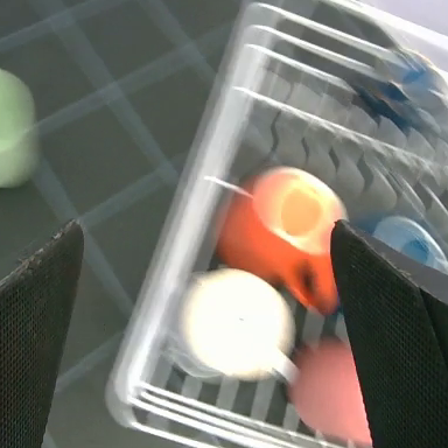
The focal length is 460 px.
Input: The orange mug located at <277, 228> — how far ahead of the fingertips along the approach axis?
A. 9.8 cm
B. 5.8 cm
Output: A
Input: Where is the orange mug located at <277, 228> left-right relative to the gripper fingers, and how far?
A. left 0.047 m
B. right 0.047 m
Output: B
